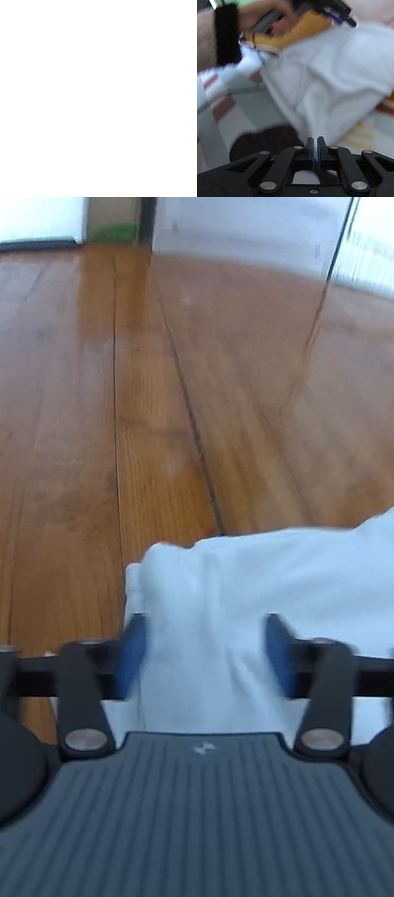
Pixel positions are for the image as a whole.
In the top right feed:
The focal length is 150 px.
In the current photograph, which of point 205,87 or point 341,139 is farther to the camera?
point 205,87

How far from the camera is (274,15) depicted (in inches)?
10.29

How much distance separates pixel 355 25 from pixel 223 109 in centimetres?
35.1

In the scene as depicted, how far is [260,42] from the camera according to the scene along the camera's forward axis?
0.446 m

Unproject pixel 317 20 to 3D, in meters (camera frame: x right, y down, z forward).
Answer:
(0.064, -0.253, 0.448)

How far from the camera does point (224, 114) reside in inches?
11.28

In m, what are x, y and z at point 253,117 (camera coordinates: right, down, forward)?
(-0.074, 0.032, 0.260)

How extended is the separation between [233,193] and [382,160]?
0.260ft

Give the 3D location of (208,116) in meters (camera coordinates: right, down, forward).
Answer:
(-0.192, 0.037, 0.298)

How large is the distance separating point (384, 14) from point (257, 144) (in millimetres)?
522

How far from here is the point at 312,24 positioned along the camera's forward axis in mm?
431

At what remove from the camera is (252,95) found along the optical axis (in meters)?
0.296

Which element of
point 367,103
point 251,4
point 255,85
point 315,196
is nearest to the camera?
point 315,196

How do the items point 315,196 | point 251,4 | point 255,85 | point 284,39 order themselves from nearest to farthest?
point 315,196 → point 251,4 → point 255,85 → point 284,39

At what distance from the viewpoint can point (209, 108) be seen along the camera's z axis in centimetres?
31.5

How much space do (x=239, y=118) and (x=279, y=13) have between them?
0.689ft

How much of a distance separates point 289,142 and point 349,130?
0.085 metres

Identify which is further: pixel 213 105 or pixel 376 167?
pixel 213 105

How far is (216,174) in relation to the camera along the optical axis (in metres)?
0.060

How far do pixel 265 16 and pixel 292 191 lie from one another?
287 mm

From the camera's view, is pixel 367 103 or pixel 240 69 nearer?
pixel 367 103

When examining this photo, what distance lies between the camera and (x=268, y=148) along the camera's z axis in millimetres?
214

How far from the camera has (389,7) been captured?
430 millimetres
